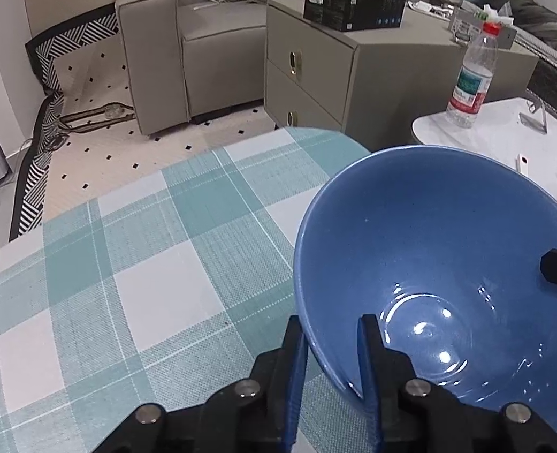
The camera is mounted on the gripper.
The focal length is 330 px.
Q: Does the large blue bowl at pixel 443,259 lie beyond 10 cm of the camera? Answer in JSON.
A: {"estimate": true}
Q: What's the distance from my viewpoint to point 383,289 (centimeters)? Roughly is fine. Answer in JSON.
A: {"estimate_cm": 17}
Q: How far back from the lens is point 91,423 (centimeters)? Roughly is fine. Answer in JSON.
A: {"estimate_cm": 18}
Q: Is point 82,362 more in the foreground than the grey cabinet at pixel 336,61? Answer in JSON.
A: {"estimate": true}
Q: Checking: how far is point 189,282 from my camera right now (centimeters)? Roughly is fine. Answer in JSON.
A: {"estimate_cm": 25}
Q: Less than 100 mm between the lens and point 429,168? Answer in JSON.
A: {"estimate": false}
